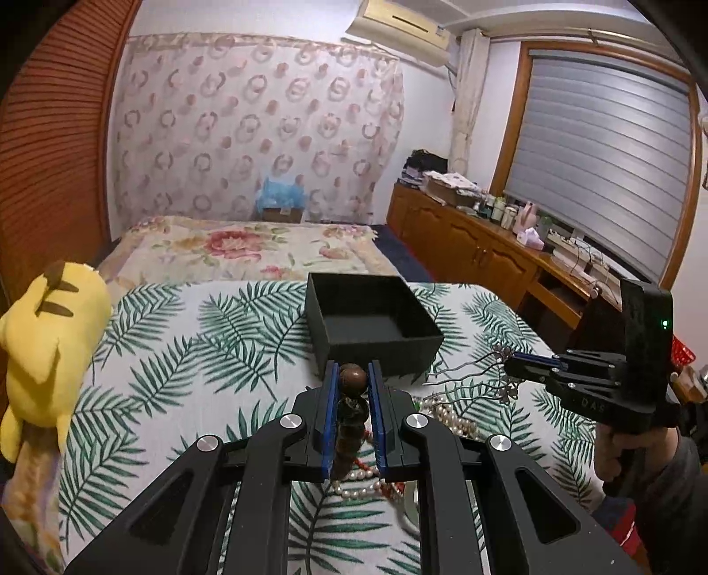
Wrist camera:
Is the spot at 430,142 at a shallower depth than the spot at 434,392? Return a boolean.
false
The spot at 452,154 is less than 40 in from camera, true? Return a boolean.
false
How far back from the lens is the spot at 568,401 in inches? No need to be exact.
about 6 in
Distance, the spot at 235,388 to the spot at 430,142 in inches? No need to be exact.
about 101 in
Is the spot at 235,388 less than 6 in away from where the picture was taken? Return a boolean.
false
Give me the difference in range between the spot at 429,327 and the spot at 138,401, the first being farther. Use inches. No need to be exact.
about 5 in
